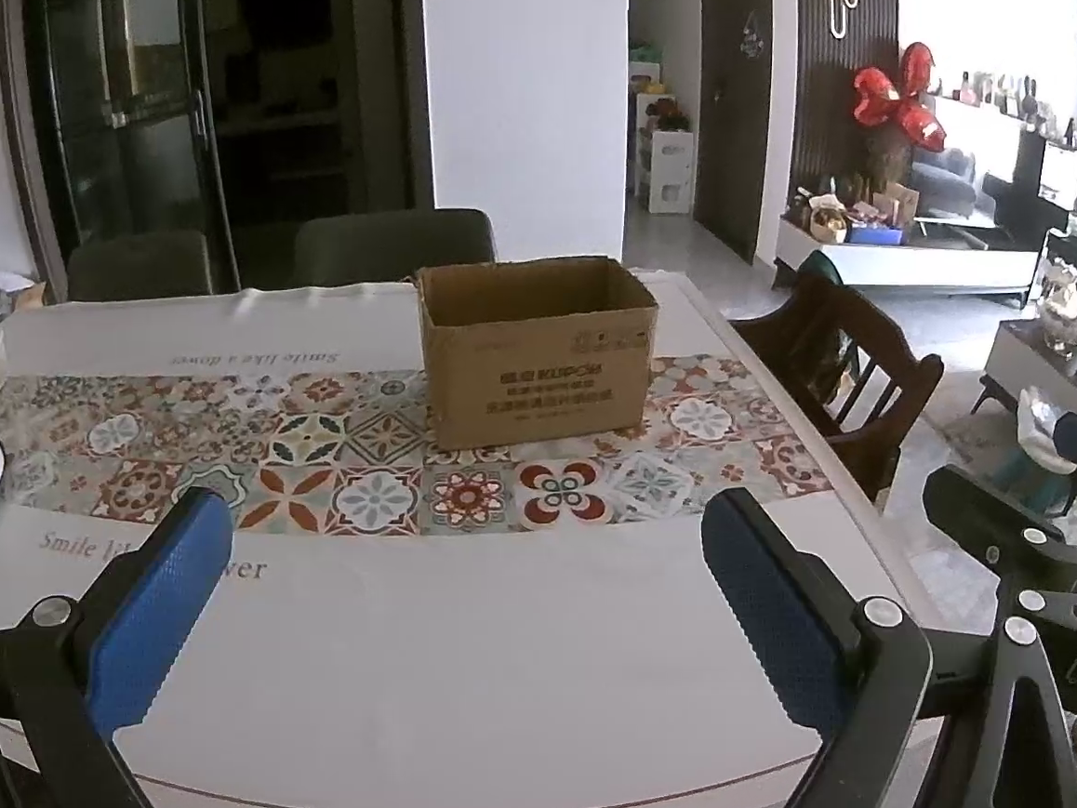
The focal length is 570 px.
> what is distance of the open brown cardboard box to the camera
(in cm) Just the number.
54.0
> Do you know how wide the open brown cardboard box is (cm)? Just the number.
22.8
> Measure the straight-line distance from the open brown cardboard box near x=537, y=350 to the white table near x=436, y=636. (in cm) Just the number.
27.6
